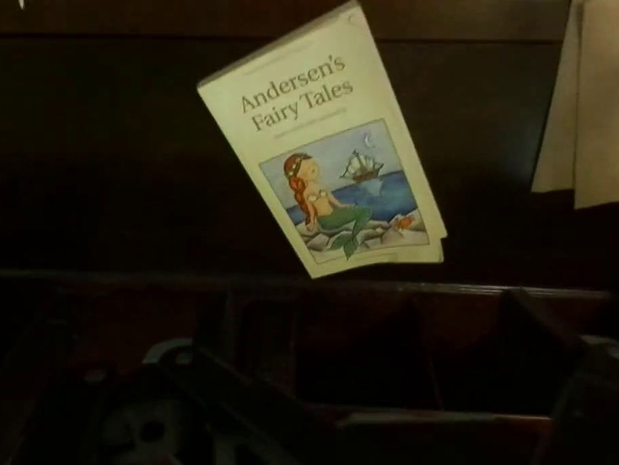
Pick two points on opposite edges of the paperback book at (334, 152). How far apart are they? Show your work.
Physical span ≈ 20.7 cm
Opposite edges: (275, 41), (393, 262)
Span in the image = sqrt((393 - 275)^2 + (262 - 41)^2) = 251 px
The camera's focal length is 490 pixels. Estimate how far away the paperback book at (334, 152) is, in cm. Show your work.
Distance from the camera = focal length * physical span / span in the image = 490 * 20.7 / 251 = 40.4 cm
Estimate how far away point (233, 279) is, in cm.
48.8
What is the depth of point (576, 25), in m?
0.337
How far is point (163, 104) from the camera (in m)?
0.388
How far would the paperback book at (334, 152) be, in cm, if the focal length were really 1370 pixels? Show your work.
Distance from the camera = focal length * physical span / span in the image = 1370 * 20.7 / 251 = 113.0 cm
